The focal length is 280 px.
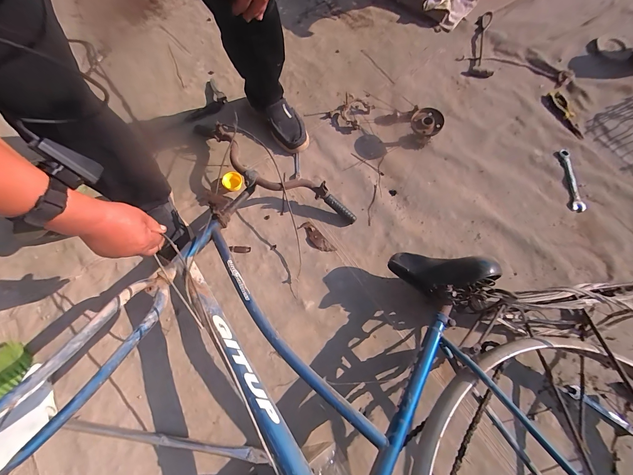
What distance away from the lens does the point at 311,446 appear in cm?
60.0

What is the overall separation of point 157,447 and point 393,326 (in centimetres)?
59.1

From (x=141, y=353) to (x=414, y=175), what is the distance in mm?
859

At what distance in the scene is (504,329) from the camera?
0.67 metres

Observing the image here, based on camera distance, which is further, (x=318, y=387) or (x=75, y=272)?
(x=75, y=272)

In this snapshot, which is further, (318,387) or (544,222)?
(544,222)

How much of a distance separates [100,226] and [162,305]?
257 millimetres

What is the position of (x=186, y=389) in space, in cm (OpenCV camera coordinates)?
(-29.9, 34.9, 63.7)

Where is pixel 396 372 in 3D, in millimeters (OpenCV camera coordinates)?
(188, 317, 649)

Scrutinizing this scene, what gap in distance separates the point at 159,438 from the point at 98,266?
448mm

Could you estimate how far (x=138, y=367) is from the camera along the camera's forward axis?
65.6 centimetres

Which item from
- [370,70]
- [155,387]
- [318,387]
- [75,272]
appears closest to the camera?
[318,387]

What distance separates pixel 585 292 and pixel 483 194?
1.124 feet

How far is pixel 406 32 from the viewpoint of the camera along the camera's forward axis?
1.03m

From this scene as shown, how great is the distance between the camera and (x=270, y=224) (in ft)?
2.55

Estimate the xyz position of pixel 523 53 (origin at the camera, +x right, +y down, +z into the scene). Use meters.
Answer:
(0.709, -0.630, 0.947)

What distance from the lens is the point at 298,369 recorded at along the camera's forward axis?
532mm

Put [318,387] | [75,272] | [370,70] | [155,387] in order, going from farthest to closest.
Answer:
1. [370,70]
2. [75,272]
3. [155,387]
4. [318,387]

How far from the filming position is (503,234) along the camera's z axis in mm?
749

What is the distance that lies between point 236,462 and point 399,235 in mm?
653

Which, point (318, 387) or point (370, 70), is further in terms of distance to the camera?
point (370, 70)

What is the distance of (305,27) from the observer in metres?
1.02

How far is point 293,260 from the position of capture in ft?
2.42
